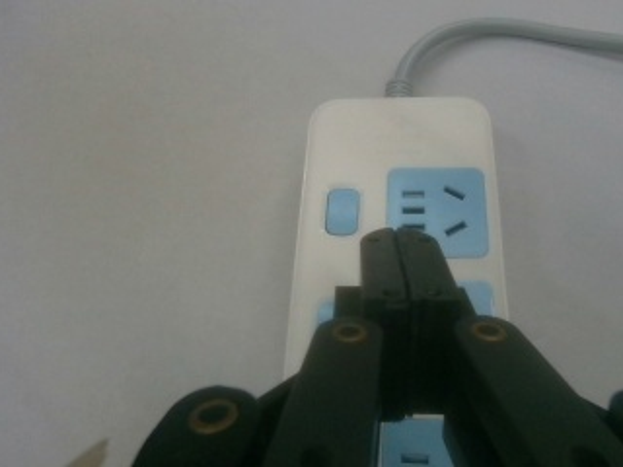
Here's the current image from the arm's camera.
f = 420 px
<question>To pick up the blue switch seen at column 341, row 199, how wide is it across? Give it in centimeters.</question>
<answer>1.2 centimeters</answer>
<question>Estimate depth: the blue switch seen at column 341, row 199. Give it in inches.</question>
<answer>5.9 inches</answer>
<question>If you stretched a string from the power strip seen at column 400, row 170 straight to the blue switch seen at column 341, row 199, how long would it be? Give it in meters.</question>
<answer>0.024 meters</answer>
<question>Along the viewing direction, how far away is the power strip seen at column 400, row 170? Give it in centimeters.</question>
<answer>15.4 centimeters</answer>
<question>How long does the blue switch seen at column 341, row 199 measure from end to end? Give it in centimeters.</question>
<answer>1.7 centimeters</answer>
